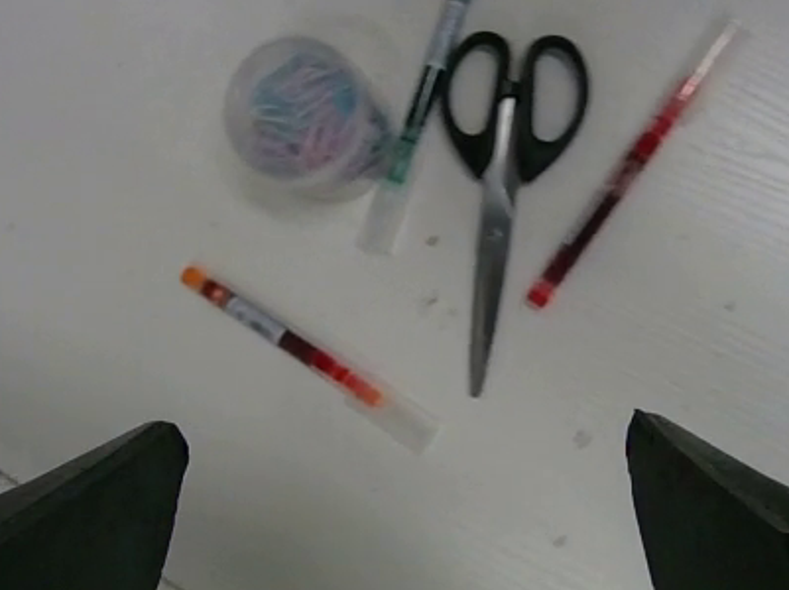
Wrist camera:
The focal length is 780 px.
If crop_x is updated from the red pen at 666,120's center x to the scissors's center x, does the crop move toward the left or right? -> left
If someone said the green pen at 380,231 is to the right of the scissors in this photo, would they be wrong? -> yes
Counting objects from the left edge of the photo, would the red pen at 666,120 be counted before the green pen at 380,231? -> no
